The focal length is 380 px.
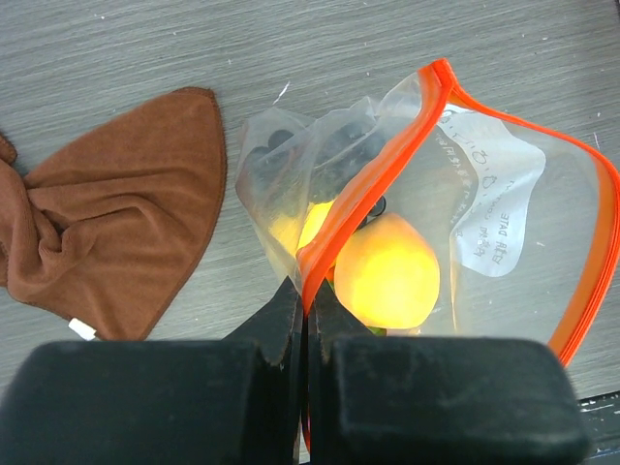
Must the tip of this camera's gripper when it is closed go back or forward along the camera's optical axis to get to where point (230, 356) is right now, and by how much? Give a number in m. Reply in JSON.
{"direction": "back", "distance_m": 0.115}

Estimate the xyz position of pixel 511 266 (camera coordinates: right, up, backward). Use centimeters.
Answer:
(20.3, -3.3, -38.3)

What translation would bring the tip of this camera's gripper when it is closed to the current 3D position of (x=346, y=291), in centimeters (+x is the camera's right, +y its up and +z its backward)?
(2.9, -2.5, -12.8)

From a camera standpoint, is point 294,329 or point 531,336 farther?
point 531,336

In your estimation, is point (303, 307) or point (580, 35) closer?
point (303, 307)

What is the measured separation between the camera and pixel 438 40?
356 mm

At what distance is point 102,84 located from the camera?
0.35 m

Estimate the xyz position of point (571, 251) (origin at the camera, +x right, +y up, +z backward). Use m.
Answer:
(0.266, -0.018, -0.383)

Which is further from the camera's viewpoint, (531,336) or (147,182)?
(531,336)

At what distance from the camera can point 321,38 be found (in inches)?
13.87

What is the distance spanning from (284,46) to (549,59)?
0.836ft

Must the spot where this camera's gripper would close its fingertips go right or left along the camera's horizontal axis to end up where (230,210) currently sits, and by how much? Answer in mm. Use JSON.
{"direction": "left", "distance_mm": 75}

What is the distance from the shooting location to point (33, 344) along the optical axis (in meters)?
0.37

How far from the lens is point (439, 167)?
0.37 metres

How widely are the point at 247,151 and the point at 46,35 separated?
0.690 feet

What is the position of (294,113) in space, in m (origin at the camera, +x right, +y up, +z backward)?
(-0.015, 0.114, -0.359)

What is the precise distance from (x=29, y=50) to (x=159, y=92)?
0.401ft

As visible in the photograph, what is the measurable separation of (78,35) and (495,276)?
0.46m

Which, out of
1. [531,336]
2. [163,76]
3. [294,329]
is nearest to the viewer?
[294,329]

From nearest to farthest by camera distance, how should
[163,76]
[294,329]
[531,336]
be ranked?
1. [294,329]
2. [163,76]
3. [531,336]

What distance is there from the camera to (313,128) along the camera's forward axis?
0.35 m

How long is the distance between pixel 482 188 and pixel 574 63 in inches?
5.82

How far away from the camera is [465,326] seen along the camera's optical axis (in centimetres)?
38.8

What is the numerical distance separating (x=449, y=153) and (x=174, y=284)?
295 millimetres

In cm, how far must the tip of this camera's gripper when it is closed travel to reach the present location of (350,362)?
11.6

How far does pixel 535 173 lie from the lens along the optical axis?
372 mm

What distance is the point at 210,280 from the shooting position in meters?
0.37
